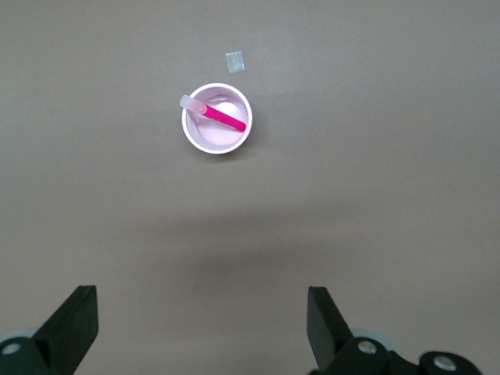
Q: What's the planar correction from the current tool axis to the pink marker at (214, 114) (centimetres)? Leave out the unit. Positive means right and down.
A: -0.7, -9.4
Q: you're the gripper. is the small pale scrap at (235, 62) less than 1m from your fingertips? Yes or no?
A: yes
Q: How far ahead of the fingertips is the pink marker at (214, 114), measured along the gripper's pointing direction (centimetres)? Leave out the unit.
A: 31.5
